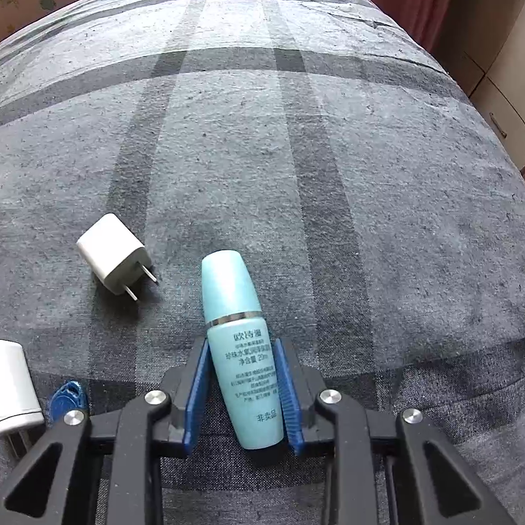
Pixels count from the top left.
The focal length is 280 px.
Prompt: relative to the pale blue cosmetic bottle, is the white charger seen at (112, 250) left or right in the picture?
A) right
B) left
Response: B

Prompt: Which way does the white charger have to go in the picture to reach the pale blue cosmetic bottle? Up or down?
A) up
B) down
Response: B

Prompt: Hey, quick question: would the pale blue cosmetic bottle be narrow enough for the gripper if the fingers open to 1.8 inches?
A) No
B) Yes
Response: B

